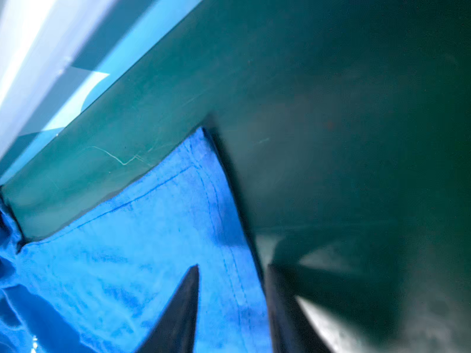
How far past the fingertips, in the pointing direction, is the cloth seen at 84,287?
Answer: about 66 millimeters
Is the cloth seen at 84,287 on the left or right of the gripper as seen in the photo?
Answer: left
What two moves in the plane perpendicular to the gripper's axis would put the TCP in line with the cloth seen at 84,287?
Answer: left by 144 millimeters, down by 104 millimeters
